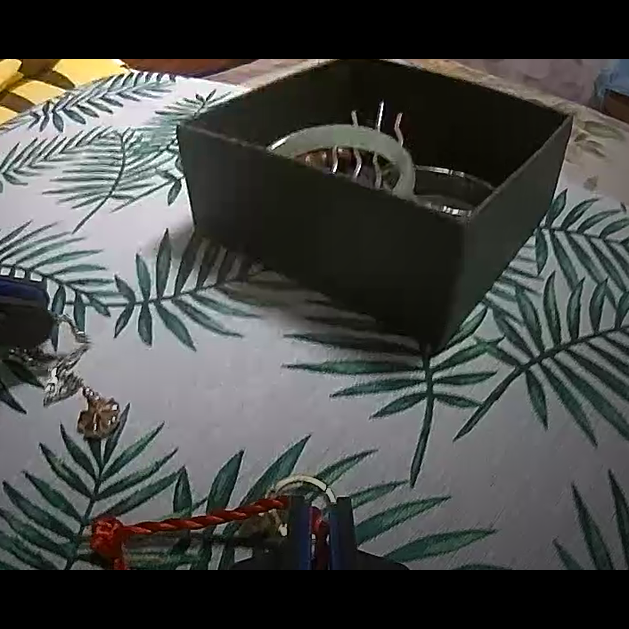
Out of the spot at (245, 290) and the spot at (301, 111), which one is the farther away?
The spot at (301, 111), by depth.
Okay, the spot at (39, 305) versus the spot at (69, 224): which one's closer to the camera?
Closer: the spot at (39, 305)
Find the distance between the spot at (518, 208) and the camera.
Looks like 20 centimeters.
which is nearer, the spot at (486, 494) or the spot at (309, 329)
The spot at (486, 494), by the look of it.
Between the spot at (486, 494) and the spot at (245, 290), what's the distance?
My estimate is 12 centimeters.
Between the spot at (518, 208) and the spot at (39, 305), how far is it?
Around 18 centimeters.
